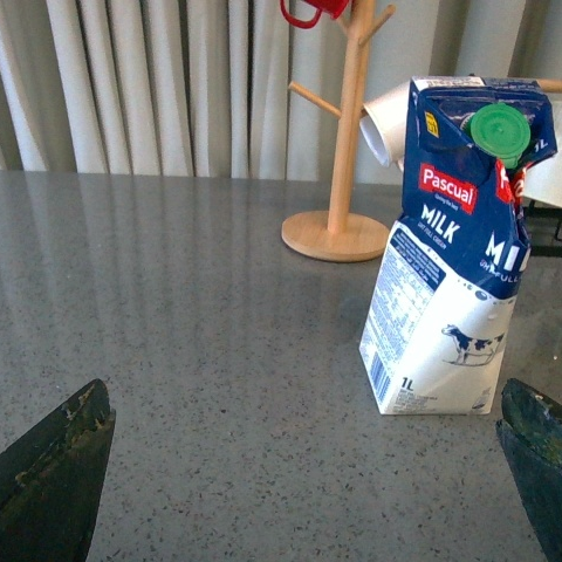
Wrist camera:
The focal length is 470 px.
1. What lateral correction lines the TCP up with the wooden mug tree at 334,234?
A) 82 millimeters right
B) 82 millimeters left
A
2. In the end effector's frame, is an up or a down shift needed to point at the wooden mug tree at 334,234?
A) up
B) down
B
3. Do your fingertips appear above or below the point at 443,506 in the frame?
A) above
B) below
A
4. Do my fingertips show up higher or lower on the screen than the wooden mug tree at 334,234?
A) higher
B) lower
B
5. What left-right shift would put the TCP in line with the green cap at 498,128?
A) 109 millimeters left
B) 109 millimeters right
B
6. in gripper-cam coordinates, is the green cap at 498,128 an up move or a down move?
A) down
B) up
B
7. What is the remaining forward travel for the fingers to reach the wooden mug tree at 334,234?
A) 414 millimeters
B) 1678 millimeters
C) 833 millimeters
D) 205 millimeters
A
